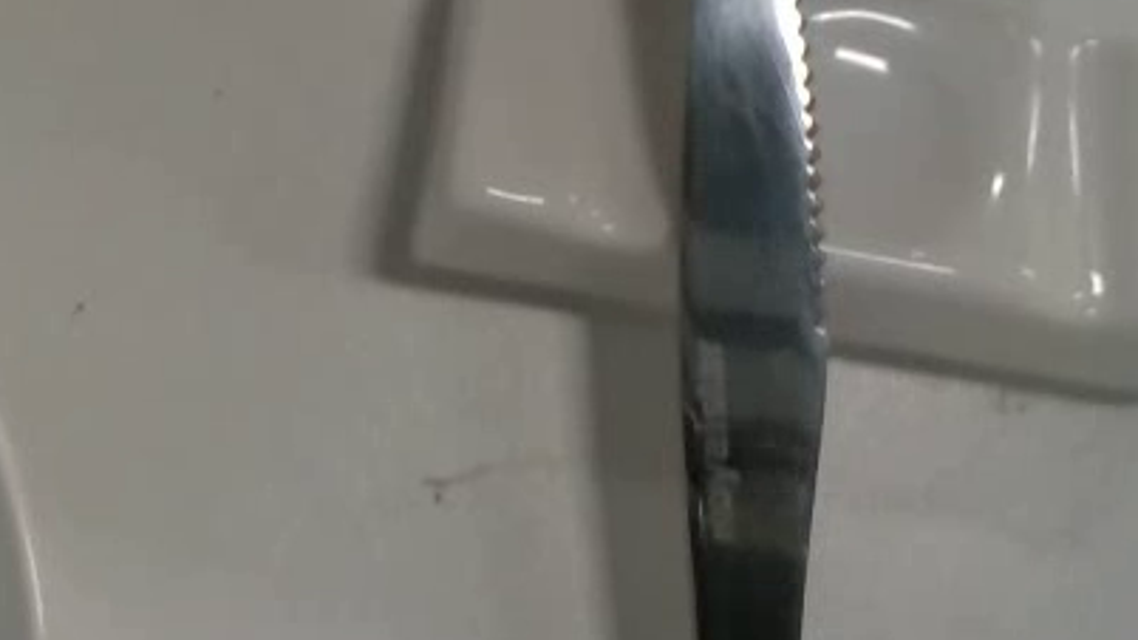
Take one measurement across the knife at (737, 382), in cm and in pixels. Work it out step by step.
Physical size ~ 1.7 cm
Endpoints: (683, 382), (825, 382)
Apparent size = 825 - 683 = 142 px
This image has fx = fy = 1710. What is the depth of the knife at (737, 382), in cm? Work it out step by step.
Distance = focal length * physical size / apparent size = 1710 * 1.7 / 142 = 20.5 cm
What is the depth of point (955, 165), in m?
0.210
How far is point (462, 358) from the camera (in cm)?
22.1
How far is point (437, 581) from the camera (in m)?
0.216
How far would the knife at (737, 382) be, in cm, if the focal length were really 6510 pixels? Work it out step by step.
Distance = focal length * physical size / apparent size = 6510 * 1.7 / 142 = 77.9 cm
